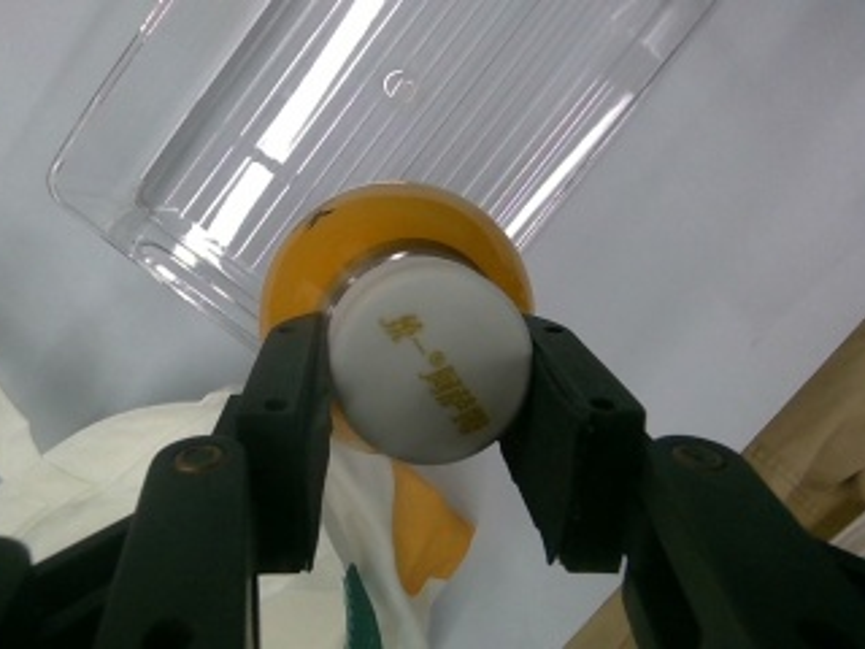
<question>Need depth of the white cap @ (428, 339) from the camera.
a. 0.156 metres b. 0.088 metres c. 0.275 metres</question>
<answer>b.</answer>
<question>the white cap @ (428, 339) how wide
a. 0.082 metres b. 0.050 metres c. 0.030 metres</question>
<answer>c.</answer>
